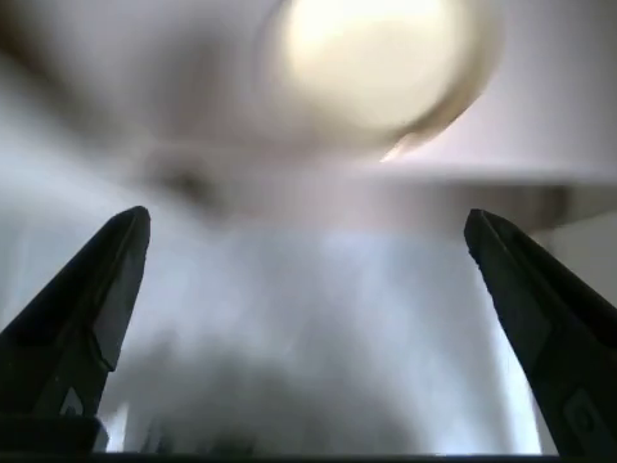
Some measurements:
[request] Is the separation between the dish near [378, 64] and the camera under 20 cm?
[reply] No.
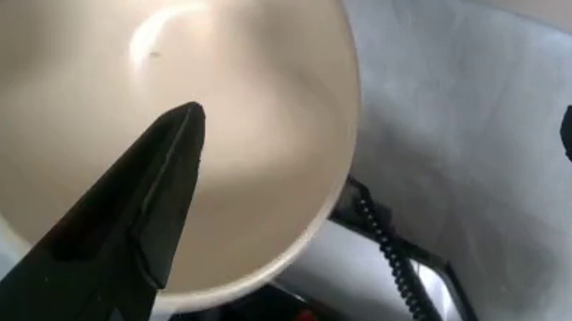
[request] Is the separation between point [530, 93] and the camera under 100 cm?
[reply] Yes.
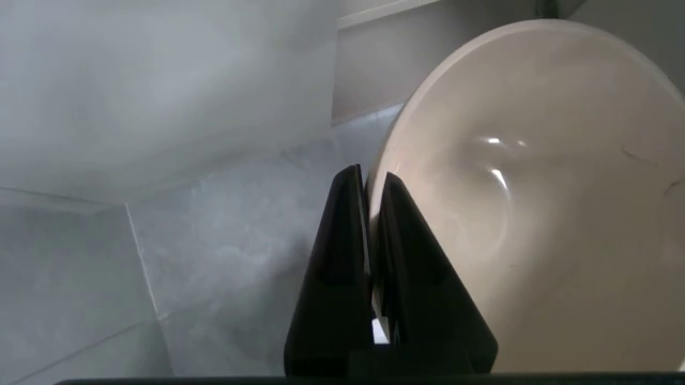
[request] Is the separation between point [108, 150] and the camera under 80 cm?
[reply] Yes.
